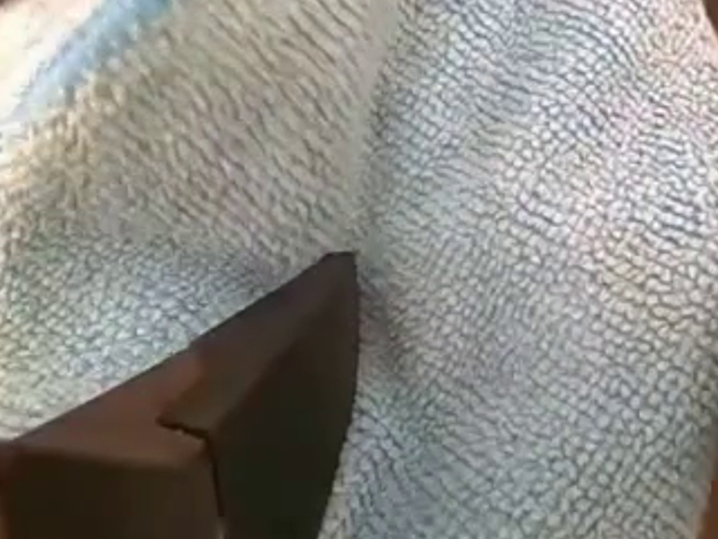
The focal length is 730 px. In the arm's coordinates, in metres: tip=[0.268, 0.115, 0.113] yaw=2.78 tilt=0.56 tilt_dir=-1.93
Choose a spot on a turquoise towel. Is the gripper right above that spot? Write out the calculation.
Turquoise towel: at (483, 147)
Where the gripper would land: (533, 300)
Gap right in the picture: about -0.007 m
Gap up in the picture: about 0.022 m
Picture right, in the arm's axes = (cos(yaw), sin(yaw)) = (cos(2.78), sin(2.78)) = (-0.935, 0.354)
Picture up, in the arm's axes = (-sin(yaw), cos(yaw)) = (-0.354, -0.935)
Move = gap right * picture right + gap up * picture up = -0.007 * (-0.935, 0.354) + 0.022 * (-0.354, -0.935) = (-0.001, -0.023) m
New position = tip + move = (0.268, 0.115) + (-0.001, -0.023) = (0.267, 0.092) m
Distance to move = sqrt((-0.001)^2 + (-0.023)^2) = 0.023 m
Lined up (within 0.02 m)? 0.023 >= 0.02, so no
